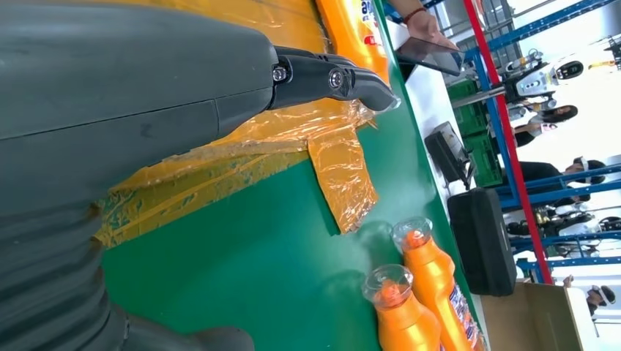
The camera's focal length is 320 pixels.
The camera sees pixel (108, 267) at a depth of 18.8 cm.
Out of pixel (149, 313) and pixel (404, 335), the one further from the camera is pixel (404, 335).
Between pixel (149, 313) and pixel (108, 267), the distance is 3.9 cm.
